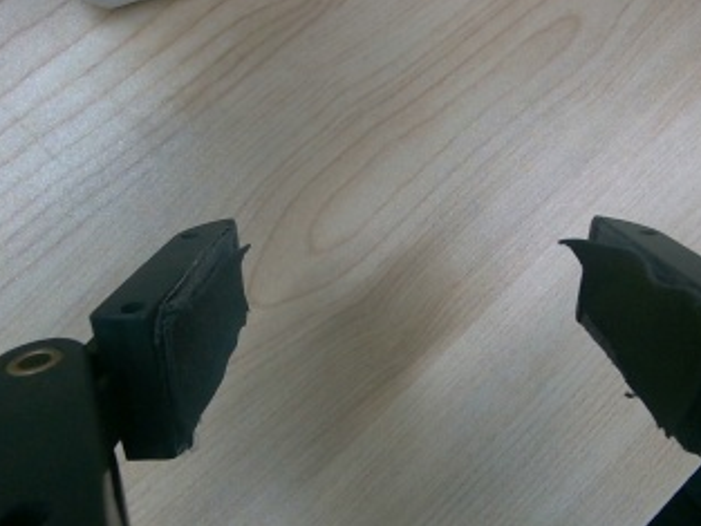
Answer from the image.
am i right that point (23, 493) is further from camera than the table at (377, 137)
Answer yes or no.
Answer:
No
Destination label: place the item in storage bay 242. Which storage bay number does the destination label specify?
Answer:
Storage bay 242.
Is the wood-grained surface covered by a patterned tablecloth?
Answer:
No, it is uncovered.
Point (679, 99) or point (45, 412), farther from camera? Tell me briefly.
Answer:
Between point (679, 99) and point (45, 412), the one lying at greater depth is point (679, 99).
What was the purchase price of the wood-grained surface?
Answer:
The photo cannot show its price.
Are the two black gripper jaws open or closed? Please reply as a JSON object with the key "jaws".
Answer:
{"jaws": "open"}
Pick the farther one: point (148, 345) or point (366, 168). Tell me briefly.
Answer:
Of the pair point (148, 345) and point (366, 168), the one farther out is point (366, 168).
